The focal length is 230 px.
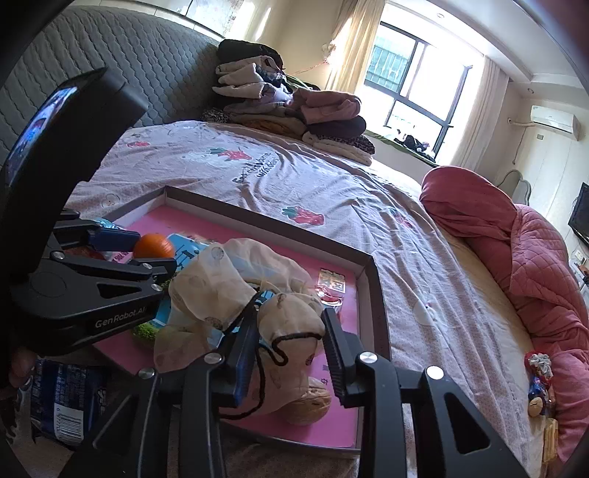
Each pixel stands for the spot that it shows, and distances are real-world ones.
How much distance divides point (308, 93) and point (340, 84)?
145.6 centimetres

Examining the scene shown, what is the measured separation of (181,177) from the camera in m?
0.35

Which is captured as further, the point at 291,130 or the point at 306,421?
the point at 291,130

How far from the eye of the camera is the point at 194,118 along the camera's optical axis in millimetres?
985

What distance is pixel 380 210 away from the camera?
50.1 cm

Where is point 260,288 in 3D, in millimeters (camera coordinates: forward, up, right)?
(103, -15, -15)

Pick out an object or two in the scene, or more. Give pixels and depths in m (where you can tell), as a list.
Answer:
- cream drawstring pouch (236, 291): 0.095 m
- blue packet (66, 401)

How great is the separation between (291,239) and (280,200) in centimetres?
13.7

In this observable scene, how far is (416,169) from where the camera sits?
7.820 ft

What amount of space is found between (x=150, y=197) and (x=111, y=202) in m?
0.07

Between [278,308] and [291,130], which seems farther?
[291,130]

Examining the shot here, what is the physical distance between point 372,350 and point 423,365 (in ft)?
0.23

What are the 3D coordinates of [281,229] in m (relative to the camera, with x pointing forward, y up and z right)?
(0.278, 0.035, -0.013)

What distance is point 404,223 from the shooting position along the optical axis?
0.49 meters

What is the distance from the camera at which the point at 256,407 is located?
0.288 ft

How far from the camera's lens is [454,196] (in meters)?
0.60

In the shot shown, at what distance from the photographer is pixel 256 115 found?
3.438 feet

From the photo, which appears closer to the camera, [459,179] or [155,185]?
[155,185]
